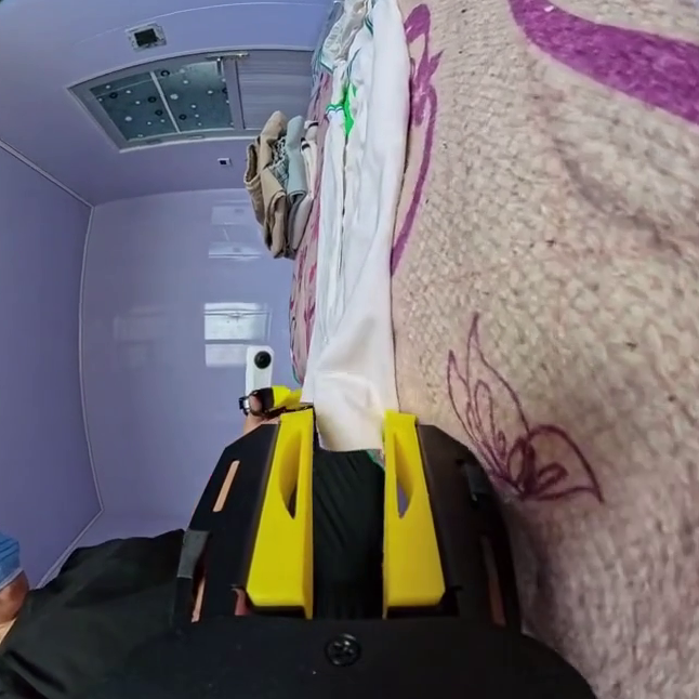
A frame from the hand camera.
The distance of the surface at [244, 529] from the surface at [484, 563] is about 0.06 m.
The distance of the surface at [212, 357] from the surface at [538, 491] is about 2.82 m.
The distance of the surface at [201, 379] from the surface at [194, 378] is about 0.07 m.
